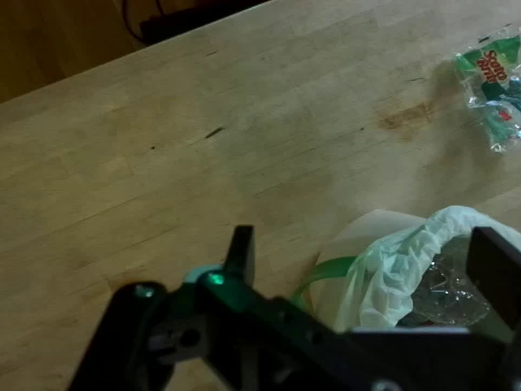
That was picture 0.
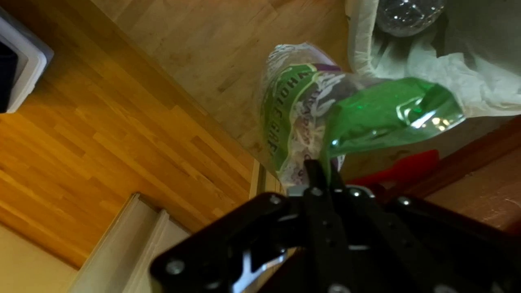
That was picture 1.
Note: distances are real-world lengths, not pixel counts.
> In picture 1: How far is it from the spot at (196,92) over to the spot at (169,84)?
Approx. 101.4 centimeters
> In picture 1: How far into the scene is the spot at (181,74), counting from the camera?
Approx. 51.1 centimeters
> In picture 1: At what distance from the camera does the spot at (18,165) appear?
Approx. 174.2 centimeters
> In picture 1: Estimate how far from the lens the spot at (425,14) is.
Approx. 27.9 centimeters
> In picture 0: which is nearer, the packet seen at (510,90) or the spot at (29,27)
The packet seen at (510,90)
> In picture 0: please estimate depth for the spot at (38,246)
Approx. 44.0 centimeters
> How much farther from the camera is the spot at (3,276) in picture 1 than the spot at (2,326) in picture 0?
141.3 centimeters
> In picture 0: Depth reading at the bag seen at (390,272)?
Approx. 25.0 centimeters
